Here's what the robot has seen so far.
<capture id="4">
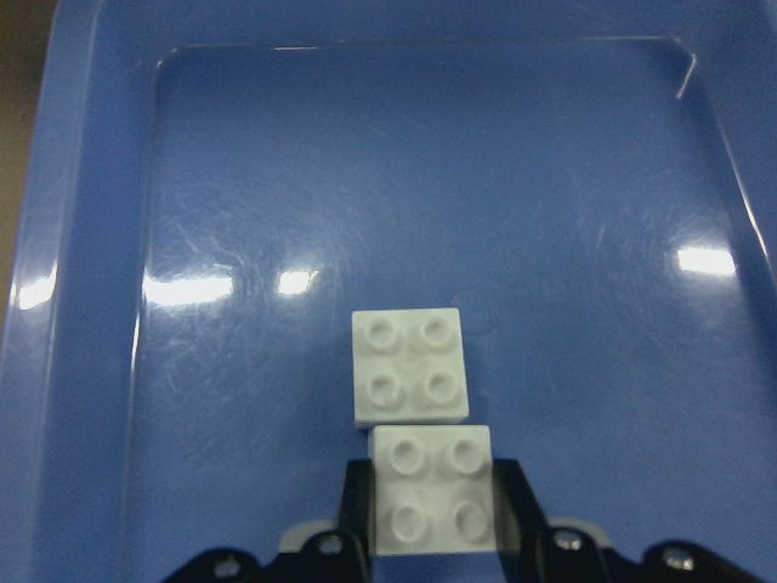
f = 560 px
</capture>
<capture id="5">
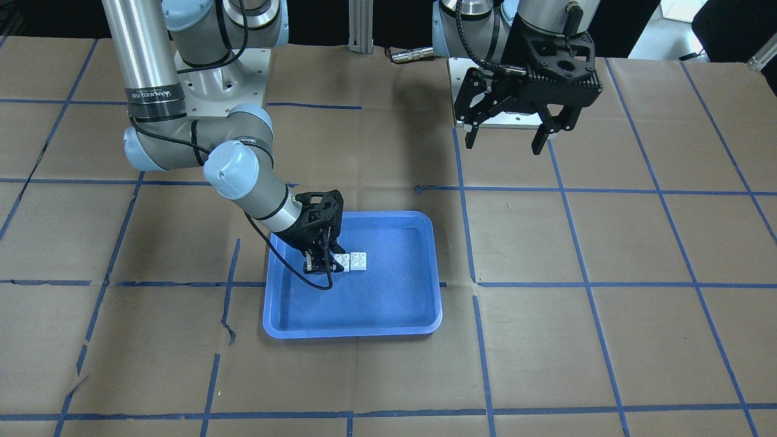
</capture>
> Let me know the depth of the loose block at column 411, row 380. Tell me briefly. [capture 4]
Roughly 15.8 centimetres.
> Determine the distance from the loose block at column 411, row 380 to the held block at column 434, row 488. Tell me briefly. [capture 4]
It comes to 2.9 centimetres.
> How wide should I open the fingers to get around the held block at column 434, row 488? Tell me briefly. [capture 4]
Best guess: 3.0 centimetres.
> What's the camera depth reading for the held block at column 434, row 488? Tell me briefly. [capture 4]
I'd estimate 14.7 centimetres.
